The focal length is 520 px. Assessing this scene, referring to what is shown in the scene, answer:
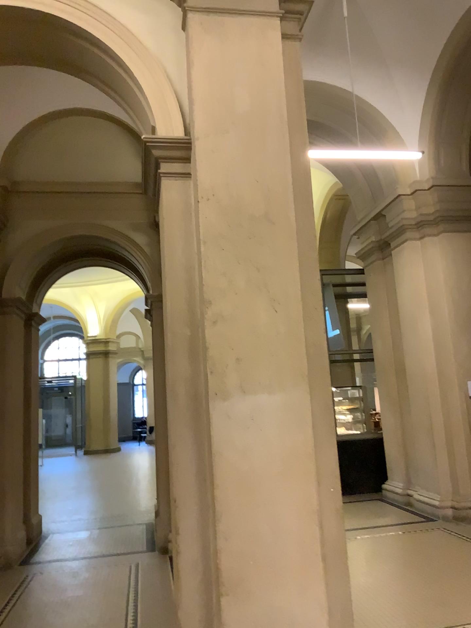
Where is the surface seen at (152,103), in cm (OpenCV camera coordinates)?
(-48, -118, 303)

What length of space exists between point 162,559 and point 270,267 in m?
2.02

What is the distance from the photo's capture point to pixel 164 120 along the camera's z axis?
303cm

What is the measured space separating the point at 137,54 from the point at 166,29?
0.25 meters

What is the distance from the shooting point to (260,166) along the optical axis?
2912 millimetres

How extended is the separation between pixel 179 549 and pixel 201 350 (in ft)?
3.42

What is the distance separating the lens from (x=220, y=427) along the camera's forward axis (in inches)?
103

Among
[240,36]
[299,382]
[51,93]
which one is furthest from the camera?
[51,93]

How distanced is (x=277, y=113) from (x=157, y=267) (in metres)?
1.12

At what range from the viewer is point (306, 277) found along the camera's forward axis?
9.51 ft

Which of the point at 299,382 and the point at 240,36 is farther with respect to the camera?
the point at 240,36

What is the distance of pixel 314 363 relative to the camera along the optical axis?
288 cm

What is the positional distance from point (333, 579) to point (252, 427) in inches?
36.7

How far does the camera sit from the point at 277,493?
2.58m

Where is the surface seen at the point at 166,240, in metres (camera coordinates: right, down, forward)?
(-0.38, -0.38, 2.96)

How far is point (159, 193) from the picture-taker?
9.96ft

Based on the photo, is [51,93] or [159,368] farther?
[51,93]

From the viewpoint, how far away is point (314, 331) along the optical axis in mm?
2930

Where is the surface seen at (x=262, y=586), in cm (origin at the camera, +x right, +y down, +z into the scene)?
(13, 132, 248)

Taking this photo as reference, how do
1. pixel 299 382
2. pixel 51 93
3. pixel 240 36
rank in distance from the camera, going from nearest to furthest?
1. pixel 299 382
2. pixel 240 36
3. pixel 51 93

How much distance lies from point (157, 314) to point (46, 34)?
1.87 m

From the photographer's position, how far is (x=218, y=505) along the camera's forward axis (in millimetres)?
2568

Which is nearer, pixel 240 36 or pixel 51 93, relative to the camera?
pixel 240 36
